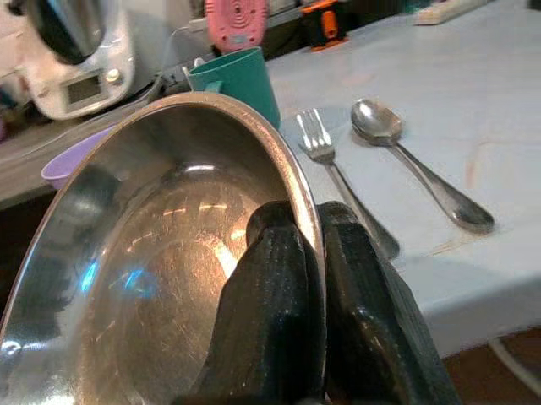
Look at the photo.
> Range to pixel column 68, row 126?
The camera is separated from pixel column 68, row 126 by 0.825 meters.
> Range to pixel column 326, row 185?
The camera is separated from pixel column 326, row 185 by 0.275 meters.
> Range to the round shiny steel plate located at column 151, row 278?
The camera is separated from the round shiny steel plate located at column 151, row 278 by 0.158 meters.
